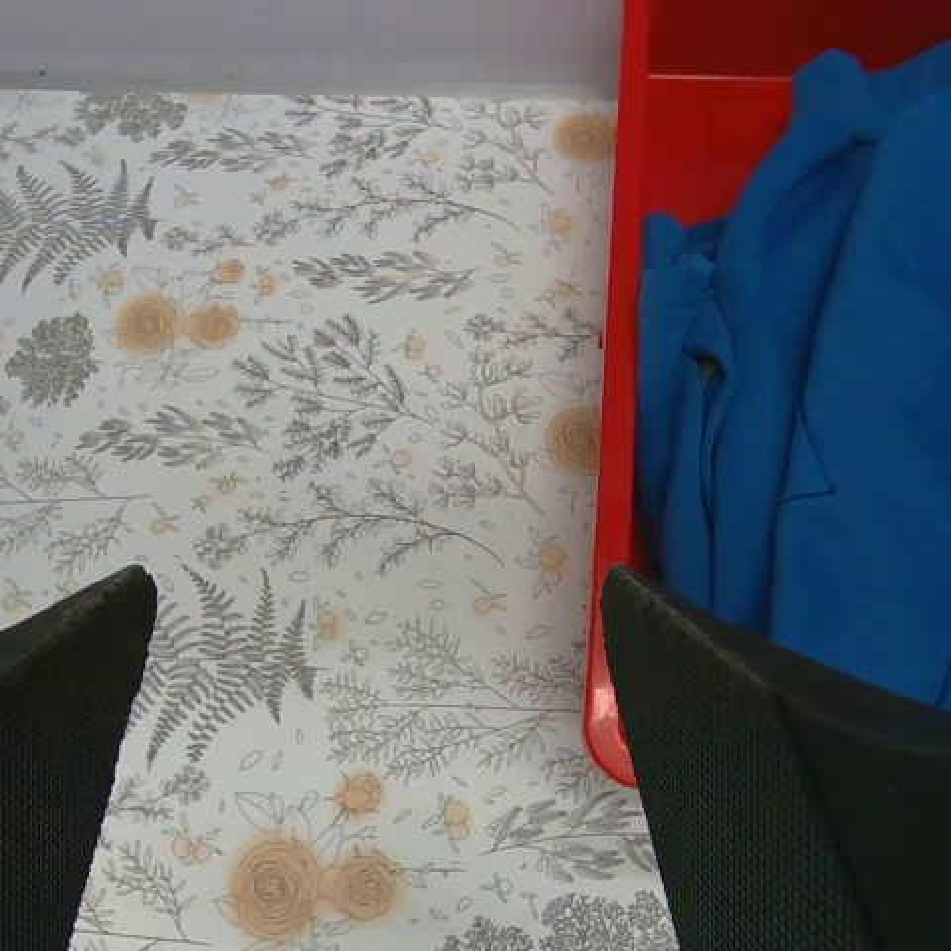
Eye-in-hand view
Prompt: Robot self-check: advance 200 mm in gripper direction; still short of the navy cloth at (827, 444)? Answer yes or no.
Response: no

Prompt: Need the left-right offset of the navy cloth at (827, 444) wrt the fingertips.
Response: It's 7.1 in right.

